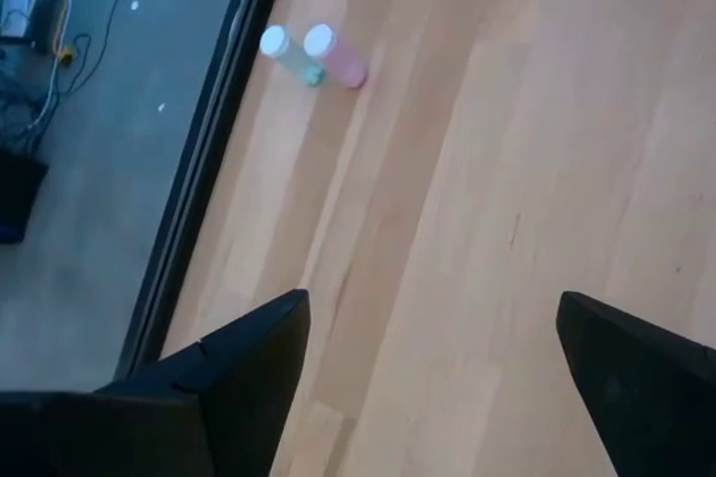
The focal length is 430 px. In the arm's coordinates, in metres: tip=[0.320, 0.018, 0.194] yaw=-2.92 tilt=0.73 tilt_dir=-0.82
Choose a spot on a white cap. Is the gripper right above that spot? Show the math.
White cap: at (320, 39)
Going straight down, the gripper lands at: (533, 344)
Gap right in the picture ≈ -0.135 m
Gap up in the picture ≈ 0.234 m
Picture right, in the arm's axes = (cos(yaw), sin(yaw)) = (cos(-2.92), sin(-2.92)) = (-0.976, -0.220)
Picture up, in the arm's axes = (-sin(yaw), cos(yaw)) = (0.220, -0.976)
Move = gap right × picture right + gap up × picture up = -0.135 × (-0.976, -0.220) + 0.234 × (0.220, -0.976) = (0.183, -0.199) m
Goal = tip + move = (0.320, 0.018) + (0.183, -0.199) = (0.503, -0.181) m
Distance to move = √(0.183² + (-0.199)²) = 0.270 m
Lined up (within 0.02 m)? 0.270 ≥ 0.02, so no
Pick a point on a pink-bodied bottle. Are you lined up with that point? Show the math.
Pink-bodied bottle: at (341, 60)
Going straight down, the gripper lands at: (533, 344)
Gap right in the picture ≈ -0.129 m
Gap up in the picture ≈ 0.230 m
Picture right, in the arm's axes = (cos(yaw), sin(yaw)) = (cos(-2.92), sin(-2.92)) = (-0.976, -0.220)
Picture up, in the arm's axes = (-sin(yaw), cos(yaw)) = (0.220, -0.976)
Move = gap right × picture right + gap up × picture up = -0.129 × (-0.976, -0.220) + 0.230 × (0.220, -0.976) = (0.177, -0.196) m
Goal = tip + move = (0.320, 0.018) + (0.177, -0.196) = (0.497, -0.178) m
Distance to move = √(0.177² + (-0.196)²) = 0.264 m
Lined up (within 0.02 m)? 0.264 ≥ 0.02, so no
